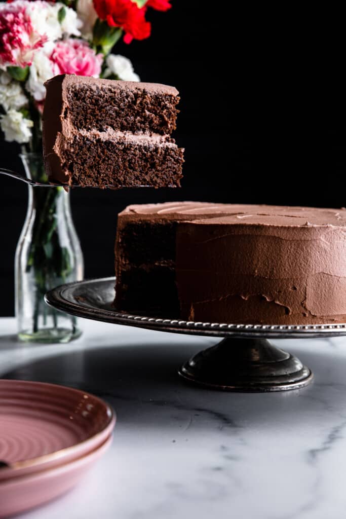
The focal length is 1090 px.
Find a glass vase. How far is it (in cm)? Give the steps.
Position in the image: (44, 260)
Opposite edges: (40, 154), (44, 341)
Size in the image = √((44 - 40)² + (341 - 154)²) = 187 px
Actual size ≈ 17.4 cm
Depth = focal length · actual size / size in the image = 1090 · 17.4 / 187 = 101.4 cm
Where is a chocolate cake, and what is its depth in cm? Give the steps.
Position in the image: (110, 133)
Opposite edges: (42, 119), (182, 149)
Size in the image = √((182 - 42)² + (149 - 119)²) = 143 px
Actual size ≈ 12.1 cm
Depth = focal length · actual size / size in the image = 1090 · 12.1 / 143 = 92.2 cm
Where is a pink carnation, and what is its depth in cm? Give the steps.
Position in the image: (77, 58)
Opposite edges: (54, 49), (101, 67)
Size in the image = √((101 - 54)² + (67 - 49)²) = 50 px
Actual size ≈ 4.4 cm
Depth = focal length · actual size / size in the image = 1090 · 4.4 / 50 = 95.9 cm
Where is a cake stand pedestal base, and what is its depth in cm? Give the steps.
Position in the image: (246, 367)
Opposite edges: (183, 365), (310, 371)
Size in the image = √((310 - 183)² + (371 - 365)²) = 127 px
Actual size ≈ 10.2 cm
Depth = focal length · actual size / size in the image = 1090 · 10.2 / 127 = 87.5 cm
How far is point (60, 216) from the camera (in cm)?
101.7
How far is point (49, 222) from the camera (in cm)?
101.4
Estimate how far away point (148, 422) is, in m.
0.778
